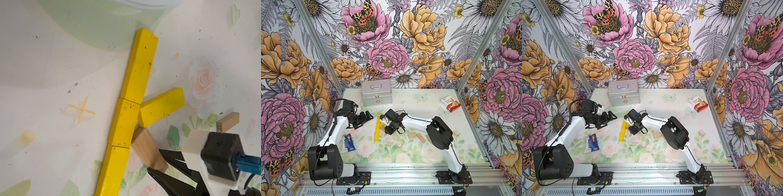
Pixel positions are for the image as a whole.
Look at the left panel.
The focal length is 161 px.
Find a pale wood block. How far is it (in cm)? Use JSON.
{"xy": [147, 150], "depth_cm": 24.9}
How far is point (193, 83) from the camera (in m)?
0.30
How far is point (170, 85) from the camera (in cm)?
27.1
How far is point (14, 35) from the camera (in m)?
0.15
